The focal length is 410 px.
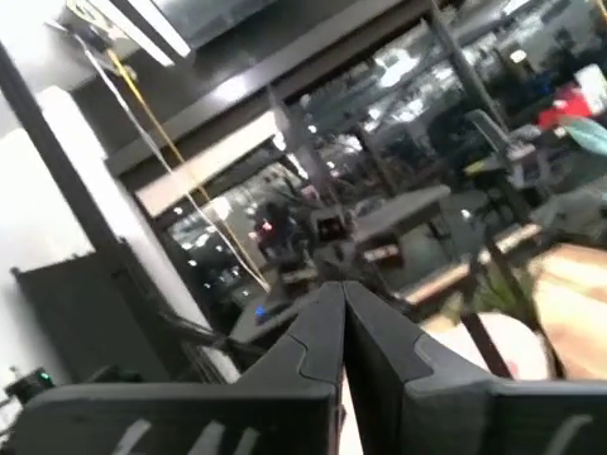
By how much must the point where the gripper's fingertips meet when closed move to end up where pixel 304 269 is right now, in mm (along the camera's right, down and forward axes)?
(-10, 45, 504)

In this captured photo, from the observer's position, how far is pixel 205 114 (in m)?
3.750

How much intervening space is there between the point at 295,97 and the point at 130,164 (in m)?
1.685

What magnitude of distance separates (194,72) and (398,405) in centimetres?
408.7

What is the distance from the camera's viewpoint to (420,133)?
3.956m

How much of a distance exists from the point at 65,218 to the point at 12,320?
3.907 ft

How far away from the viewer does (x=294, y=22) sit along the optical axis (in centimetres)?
372.3

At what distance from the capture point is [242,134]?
378.8 centimetres

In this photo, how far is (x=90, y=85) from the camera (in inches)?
149.89

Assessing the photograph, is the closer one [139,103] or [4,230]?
[4,230]

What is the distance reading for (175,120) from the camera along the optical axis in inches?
148.60

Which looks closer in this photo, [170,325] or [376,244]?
[376,244]

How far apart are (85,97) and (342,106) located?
7.978 feet

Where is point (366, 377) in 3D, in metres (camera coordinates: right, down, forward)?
(0.012, 0.029, 0.078)

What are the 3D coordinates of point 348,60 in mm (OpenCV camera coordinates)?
(423, -1577, 3834)

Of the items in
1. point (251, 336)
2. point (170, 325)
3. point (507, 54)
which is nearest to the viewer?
point (170, 325)

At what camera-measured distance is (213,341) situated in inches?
30.14

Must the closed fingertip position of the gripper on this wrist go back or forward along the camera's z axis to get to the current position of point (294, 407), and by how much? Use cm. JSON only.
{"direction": "back", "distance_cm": 7.5}

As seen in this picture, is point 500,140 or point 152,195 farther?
point 152,195

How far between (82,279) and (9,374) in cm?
91.8

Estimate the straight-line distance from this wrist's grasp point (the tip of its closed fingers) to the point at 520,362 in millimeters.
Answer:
334

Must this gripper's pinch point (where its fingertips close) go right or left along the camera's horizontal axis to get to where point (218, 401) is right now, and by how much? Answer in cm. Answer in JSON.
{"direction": "left", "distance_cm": 1.8}

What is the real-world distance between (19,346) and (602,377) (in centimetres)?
347.7

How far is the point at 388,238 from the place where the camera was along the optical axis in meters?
0.622

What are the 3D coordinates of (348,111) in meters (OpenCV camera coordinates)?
(0.437, -1.124, 3.966)

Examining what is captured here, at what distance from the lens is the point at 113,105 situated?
12.510 feet

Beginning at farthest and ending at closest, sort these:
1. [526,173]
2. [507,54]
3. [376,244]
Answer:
[507,54] > [526,173] > [376,244]
